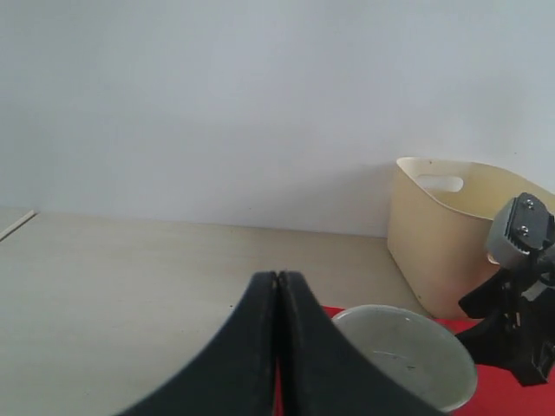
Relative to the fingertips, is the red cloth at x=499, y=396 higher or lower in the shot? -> Lower.
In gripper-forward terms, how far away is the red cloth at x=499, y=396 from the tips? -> 0.204 m.
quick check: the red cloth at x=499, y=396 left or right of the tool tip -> Right.
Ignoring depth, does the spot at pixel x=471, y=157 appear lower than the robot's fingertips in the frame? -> No.
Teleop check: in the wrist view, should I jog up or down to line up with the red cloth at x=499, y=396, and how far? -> Down by 0.247 m.
